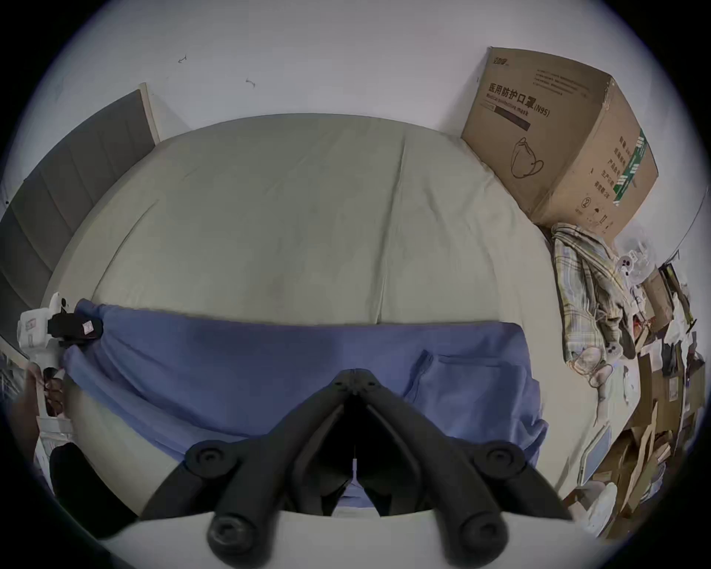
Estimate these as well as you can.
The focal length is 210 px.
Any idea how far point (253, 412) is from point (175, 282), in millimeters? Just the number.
198
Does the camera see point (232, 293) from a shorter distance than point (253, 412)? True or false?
false
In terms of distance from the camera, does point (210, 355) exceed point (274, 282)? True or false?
false
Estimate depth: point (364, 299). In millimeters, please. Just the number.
229
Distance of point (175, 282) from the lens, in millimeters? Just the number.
211
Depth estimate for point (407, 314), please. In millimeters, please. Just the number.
224
